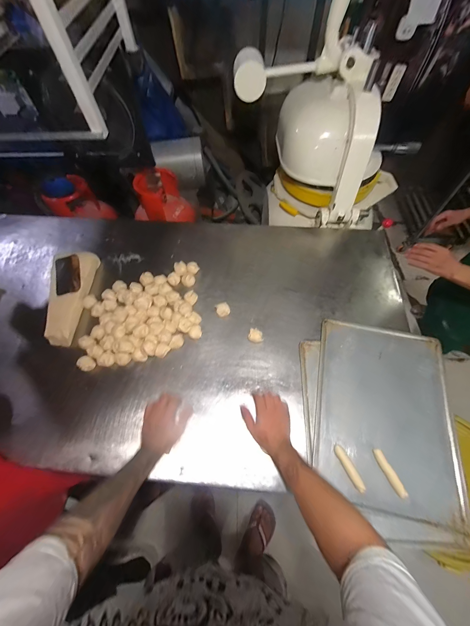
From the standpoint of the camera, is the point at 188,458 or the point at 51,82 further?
the point at 51,82

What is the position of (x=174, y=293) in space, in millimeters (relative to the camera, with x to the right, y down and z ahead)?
(-196, -62, 812)

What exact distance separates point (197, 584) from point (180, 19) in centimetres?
158.1

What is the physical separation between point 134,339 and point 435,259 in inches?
38.46

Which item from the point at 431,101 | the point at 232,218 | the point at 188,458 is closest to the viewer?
the point at 188,458

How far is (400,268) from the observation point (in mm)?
1864

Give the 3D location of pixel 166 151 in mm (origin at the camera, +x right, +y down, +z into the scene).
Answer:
(-348, -824, 1281)

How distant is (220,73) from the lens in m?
1.022

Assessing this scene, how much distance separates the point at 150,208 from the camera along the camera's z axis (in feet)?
3.431

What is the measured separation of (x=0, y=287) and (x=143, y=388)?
66.3cm

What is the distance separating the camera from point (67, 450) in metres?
0.634

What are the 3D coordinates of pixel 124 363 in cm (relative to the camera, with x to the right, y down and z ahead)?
(-32.1, 14.8, 72.5)

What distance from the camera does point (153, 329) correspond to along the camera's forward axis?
72.2 cm

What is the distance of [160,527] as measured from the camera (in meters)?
1.177

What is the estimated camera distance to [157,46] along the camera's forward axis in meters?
1.088

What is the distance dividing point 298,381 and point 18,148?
228.8 cm

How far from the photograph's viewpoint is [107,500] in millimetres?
432

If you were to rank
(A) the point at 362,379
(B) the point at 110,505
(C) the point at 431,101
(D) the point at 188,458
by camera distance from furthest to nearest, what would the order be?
(C) the point at 431,101, (A) the point at 362,379, (D) the point at 188,458, (B) the point at 110,505

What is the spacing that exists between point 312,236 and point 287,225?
0.129m

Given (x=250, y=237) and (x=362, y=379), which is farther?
(x=250, y=237)

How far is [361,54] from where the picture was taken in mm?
705

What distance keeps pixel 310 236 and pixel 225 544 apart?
142.3cm

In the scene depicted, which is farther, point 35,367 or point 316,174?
point 316,174
